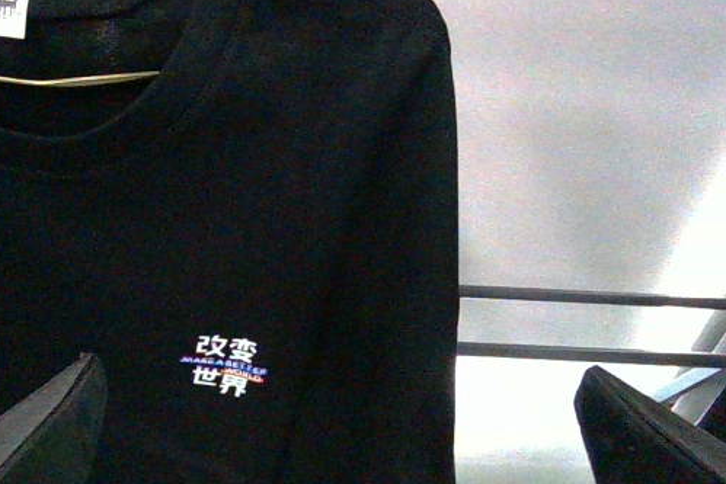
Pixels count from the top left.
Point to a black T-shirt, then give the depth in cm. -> (111,236), 27.7 cm
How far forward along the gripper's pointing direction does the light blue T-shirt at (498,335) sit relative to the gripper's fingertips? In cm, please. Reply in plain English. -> The camera can't see the light blue T-shirt from here.
